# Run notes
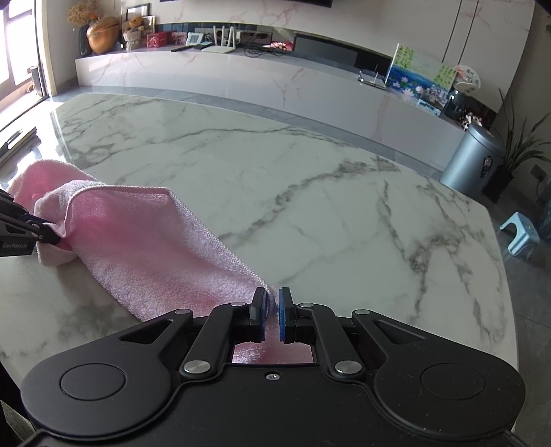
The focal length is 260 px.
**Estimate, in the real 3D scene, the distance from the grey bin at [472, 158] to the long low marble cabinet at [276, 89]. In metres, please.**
About 1.093 m apart.

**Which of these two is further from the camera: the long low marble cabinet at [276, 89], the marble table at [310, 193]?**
The long low marble cabinet is deeper.

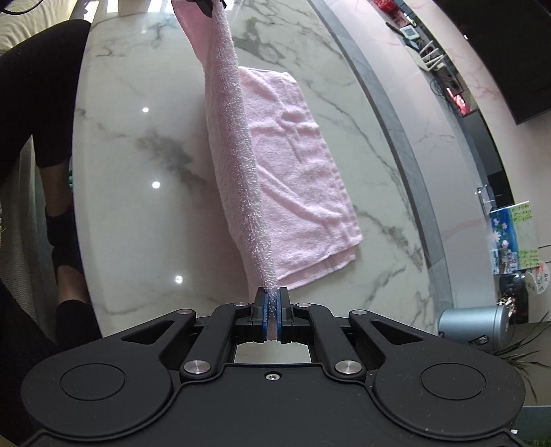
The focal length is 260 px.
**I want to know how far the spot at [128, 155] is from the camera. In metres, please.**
Its depth is about 0.258 m.

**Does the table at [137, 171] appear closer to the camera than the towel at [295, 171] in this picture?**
Yes.

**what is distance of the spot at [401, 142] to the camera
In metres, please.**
That's 1.257 m.

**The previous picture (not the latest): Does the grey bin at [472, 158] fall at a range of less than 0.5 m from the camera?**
No.

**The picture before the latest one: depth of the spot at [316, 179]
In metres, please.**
0.363 m or so.

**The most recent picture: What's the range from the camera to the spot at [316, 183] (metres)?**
It's 0.375 m away.

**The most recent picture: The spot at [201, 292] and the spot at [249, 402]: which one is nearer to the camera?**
The nearer one is the spot at [249, 402].

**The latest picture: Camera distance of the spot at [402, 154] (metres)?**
About 1.233 m from the camera.

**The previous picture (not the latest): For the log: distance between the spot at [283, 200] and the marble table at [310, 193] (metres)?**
About 0.042 m apart.

